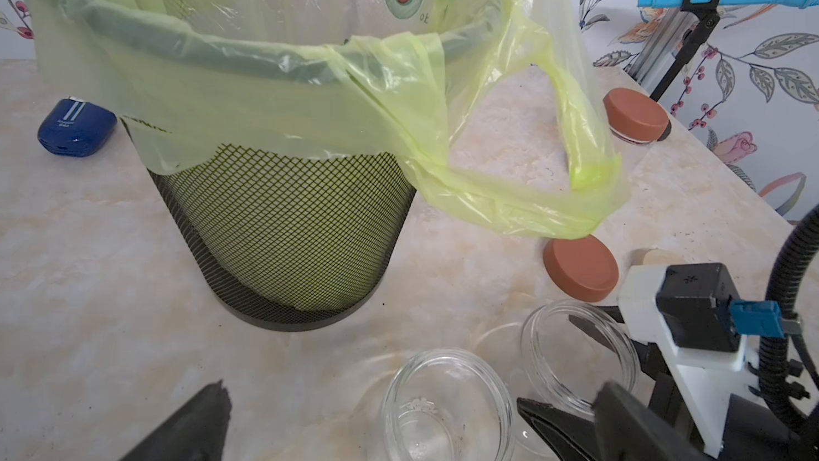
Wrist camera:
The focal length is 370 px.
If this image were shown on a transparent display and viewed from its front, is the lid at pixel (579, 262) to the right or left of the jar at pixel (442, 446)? right
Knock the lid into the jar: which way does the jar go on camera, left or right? left
